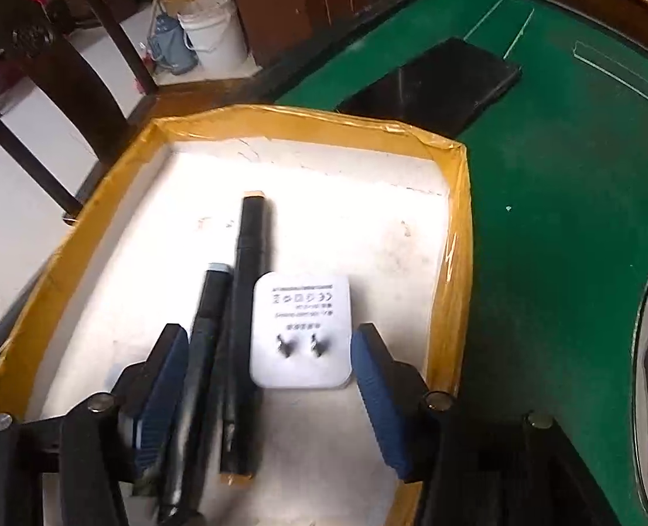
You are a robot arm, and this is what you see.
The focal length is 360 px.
[INFO] depth excess of point (258, 496) over point (159, 412): 5cm
[INFO] camera proximity point (518, 196) vs point (193, 28): point (518, 196)
[INFO] distance from the green table seen at (565, 206) to point (159, 412): 23cm
[INFO] the green table seen at (565, 206) range from camera: 19cm
[INFO] foreground pick, point (313, 460) vs point (282, 183): point (313, 460)
[INFO] point (20, 307) depth value: 18cm
